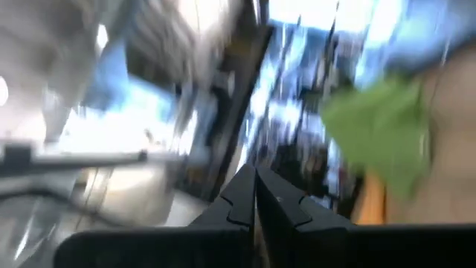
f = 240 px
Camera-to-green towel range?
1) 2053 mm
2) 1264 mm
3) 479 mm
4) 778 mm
3
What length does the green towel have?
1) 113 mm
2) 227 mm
2
